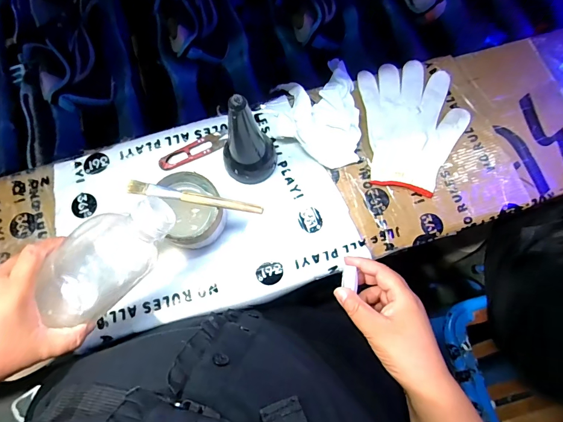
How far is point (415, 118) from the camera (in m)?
0.47
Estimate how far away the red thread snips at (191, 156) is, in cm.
46.4
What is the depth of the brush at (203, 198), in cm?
38.7
